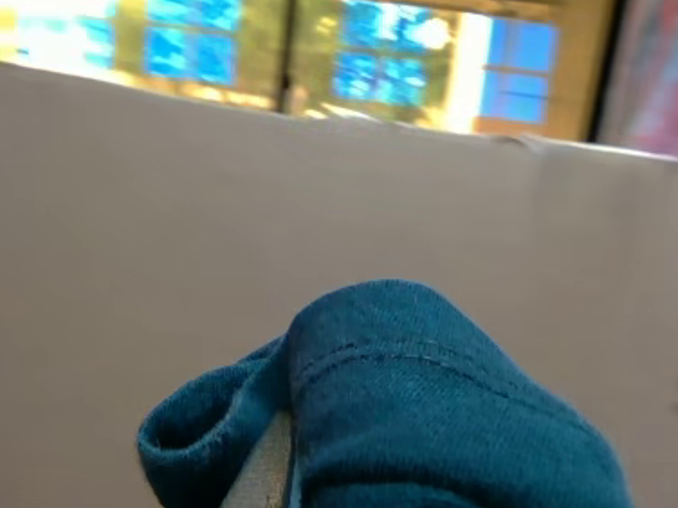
Q: What's the camera's distance to point (469, 195), in meters? Answer in JSON.
A: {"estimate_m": 0.508}
Q: Estimate the distance between the camera and point (183, 235). (in meters) Answer in JSON.
A: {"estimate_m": 0.498}
Q: How far off is point (280, 132) from point (258, 240), in meters? Answer in JSON.
A: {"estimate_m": 0.094}
Q: Is point (525, 125) less than 1 metre away from where the picture was taken? Answer in JSON.
A: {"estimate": false}
Q: Let me know the depth of point (258, 240). (in meters) Answer in JSON.
A: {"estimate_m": 0.504}
